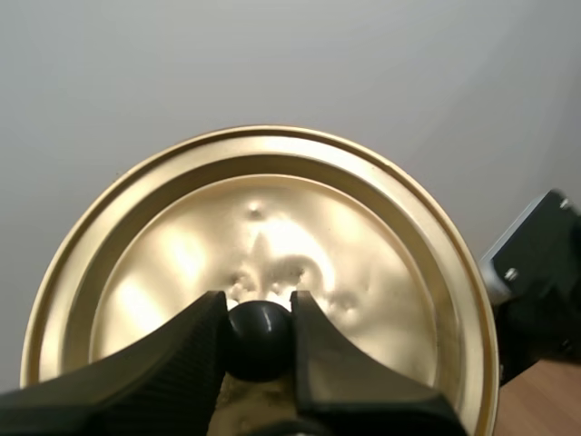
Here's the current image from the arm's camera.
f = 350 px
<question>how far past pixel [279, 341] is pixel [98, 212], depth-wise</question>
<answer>29mm.</answer>
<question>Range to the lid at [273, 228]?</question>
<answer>154mm.</answer>
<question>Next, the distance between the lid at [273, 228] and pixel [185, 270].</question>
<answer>41mm.</answer>
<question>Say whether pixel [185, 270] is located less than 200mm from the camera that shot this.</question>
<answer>Yes.</answer>
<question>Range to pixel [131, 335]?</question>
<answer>142mm.</answer>
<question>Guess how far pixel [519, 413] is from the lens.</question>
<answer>485mm.</answer>
